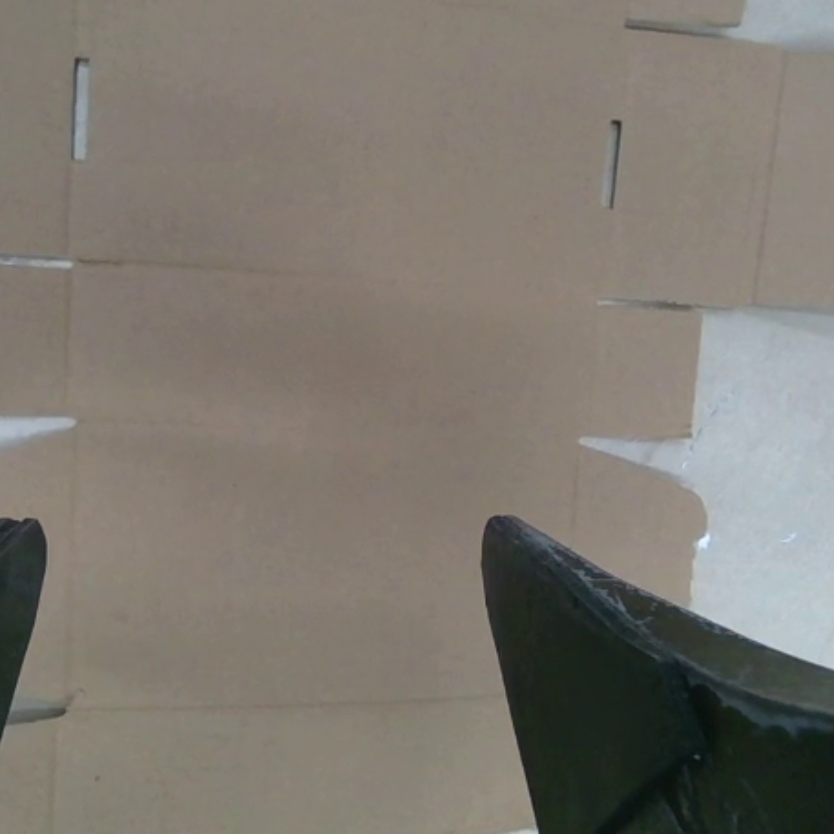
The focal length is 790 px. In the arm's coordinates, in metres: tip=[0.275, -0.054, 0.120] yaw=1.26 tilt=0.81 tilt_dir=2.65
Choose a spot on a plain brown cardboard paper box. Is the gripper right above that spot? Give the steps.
Plain brown cardboard paper box: at (329, 345)
Where the gripper would land: (212, 468)
Error right in the picture: about 0.038 m
Error up in the picture: about 0.039 m
Picture right, in the arm's axes = (cos(yaw), sin(yaw)) = (cos(1.26), sin(1.26)) = (0.306, 0.952)
Picture up, in the arm's axes = (-sin(yaw), cos(yaw)) = (-0.952, 0.306)
Move = error right * picture right + error up * picture up = 0.038 * (0.306, 0.952) + 0.039 * (-0.952, 0.306) = (-0.026, 0.048) m
Goal = tip + move = (0.275, -0.054) + (-0.026, 0.048) = (0.249, -0.006) m
Length of the move = sqrt((-0.026)^2 + 0.048^2) = 0.055 m
Lined up (within 0.02 m)? 0.055 >= 0.02, so no
